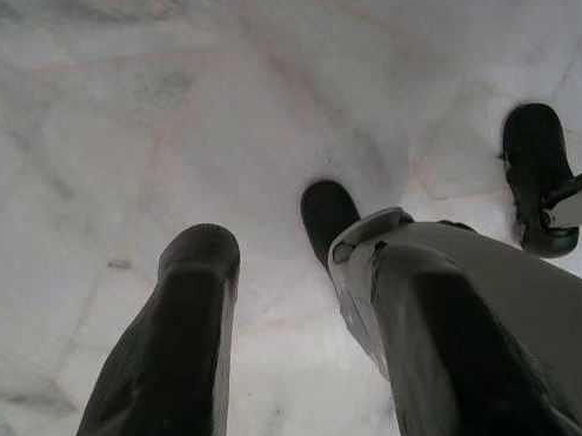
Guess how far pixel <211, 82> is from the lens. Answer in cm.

approximately 61.9 centimeters

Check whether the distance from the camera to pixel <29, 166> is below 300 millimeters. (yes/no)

no

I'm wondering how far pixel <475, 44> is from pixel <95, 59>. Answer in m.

approximately 0.497 meters

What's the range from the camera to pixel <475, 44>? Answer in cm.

approximately 61.8 centimeters

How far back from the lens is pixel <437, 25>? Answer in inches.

approximately 24.2 inches

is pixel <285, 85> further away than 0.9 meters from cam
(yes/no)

no

